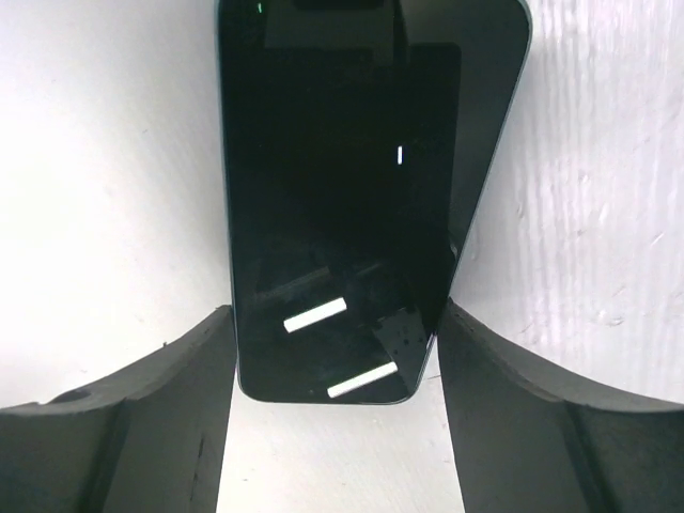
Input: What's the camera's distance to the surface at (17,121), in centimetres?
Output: About 13.8 cm from the camera.
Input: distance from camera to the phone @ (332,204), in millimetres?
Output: Close to 117 mm.
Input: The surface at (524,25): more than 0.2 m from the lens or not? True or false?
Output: False.
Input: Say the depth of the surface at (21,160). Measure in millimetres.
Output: Close to 148 mm.
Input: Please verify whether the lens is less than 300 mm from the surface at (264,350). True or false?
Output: True.
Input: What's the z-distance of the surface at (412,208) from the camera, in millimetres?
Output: Close to 117 mm.
